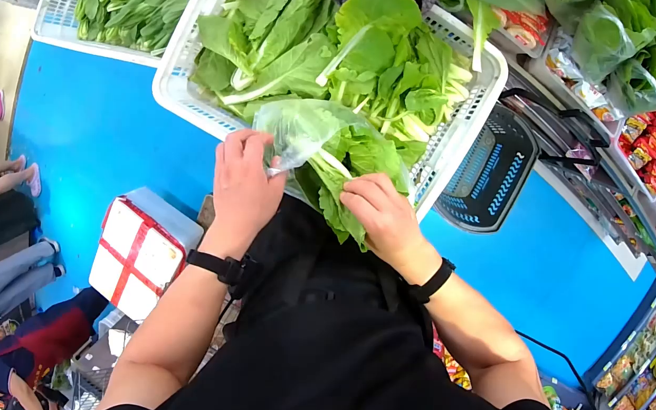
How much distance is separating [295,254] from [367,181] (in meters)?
0.213

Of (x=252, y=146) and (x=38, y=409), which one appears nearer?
(x=252, y=146)

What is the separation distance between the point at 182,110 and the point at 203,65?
0.446 feet

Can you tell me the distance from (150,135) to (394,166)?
61.77 inches

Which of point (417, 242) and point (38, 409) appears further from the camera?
point (38, 409)

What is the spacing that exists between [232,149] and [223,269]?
16.6cm

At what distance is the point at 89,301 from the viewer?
1599 millimetres

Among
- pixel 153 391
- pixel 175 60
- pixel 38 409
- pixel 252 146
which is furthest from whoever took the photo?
pixel 38 409

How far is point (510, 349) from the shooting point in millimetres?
376

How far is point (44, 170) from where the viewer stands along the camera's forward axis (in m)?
1.647

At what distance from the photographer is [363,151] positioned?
493mm

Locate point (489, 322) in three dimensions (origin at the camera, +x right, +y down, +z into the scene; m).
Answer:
(0.236, 0.165, 0.402)

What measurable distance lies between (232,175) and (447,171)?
1.305 feet

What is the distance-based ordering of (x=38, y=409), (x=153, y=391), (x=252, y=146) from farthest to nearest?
1. (x=38, y=409)
2. (x=252, y=146)
3. (x=153, y=391)

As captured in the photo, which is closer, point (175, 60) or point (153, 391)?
point (153, 391)

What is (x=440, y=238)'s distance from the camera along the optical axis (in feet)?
3.866

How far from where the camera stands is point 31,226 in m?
1.768

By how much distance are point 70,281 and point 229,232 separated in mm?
2478

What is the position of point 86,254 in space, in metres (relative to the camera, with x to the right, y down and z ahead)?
(-1.795, 0.371, 1.909)

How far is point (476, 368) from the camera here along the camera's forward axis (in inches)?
15.93

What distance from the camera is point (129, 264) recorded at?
127.1cm

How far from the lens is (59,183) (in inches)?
66.98

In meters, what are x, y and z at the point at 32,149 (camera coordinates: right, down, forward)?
(-2.168, -0.435, 1.624)
